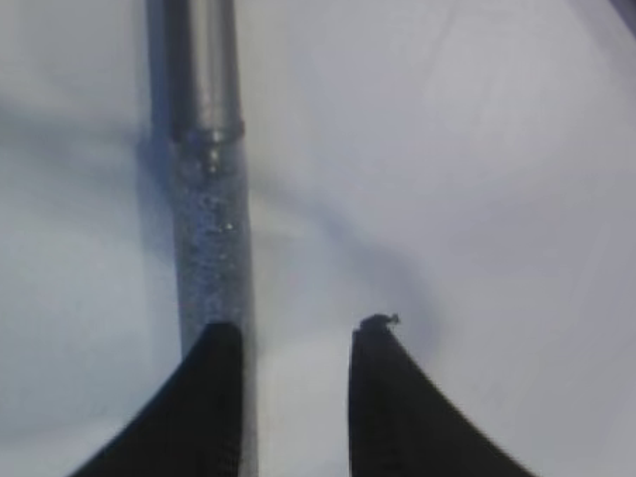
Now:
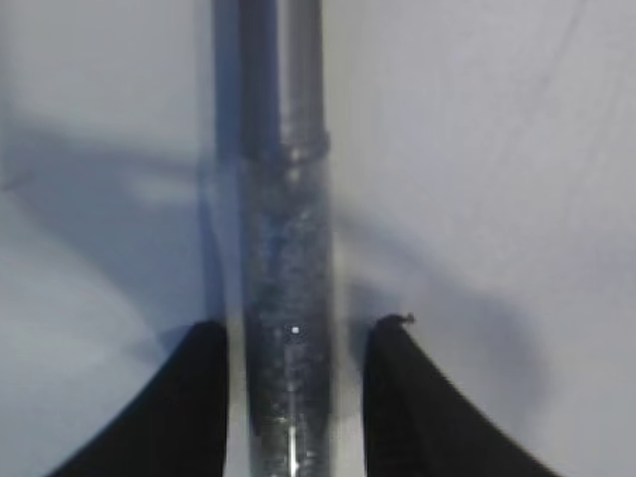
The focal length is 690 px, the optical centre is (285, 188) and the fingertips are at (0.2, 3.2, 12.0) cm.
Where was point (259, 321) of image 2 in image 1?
[183, 276]
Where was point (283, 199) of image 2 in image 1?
[204, 173]
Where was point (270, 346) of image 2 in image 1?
[194, 300]
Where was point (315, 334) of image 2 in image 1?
[230, 290]
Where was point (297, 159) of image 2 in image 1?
[216, 141]
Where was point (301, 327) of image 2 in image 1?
[218, 283]
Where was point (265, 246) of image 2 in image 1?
[189, 211]
